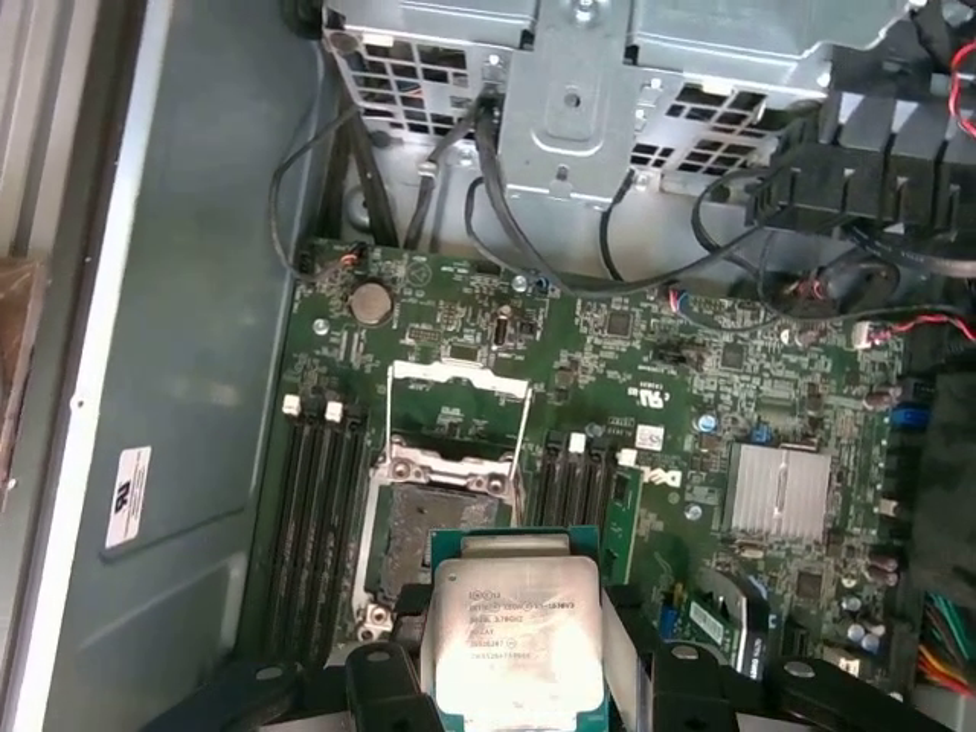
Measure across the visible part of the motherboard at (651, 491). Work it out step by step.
Actual size ≈ 30.4 cm
Opposite edges: (267, 446), (882, 519)
Size in pixels = √((882 - 267)² + (519 - 446)²) = 619 px
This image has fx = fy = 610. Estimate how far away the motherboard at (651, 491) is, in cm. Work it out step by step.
Distance from the camera = focal length · actual size / size in pixels = 610 · 30.4 / 619 = 30.0 cm
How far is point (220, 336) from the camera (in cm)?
23.6
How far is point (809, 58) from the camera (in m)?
0.224
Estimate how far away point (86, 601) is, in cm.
17.5
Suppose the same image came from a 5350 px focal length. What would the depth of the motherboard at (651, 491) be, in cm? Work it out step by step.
Distance from the camera = focal length · actual size / size in pixels = 5350 · 30.4 / 619 = 262.7 cm
